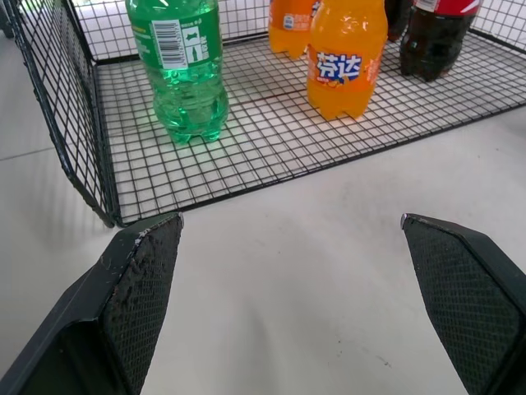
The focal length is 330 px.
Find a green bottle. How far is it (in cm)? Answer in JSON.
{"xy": [177, 33], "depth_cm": 21.7}
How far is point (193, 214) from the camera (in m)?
0.228
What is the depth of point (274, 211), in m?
0.231
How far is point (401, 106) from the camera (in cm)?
32.0
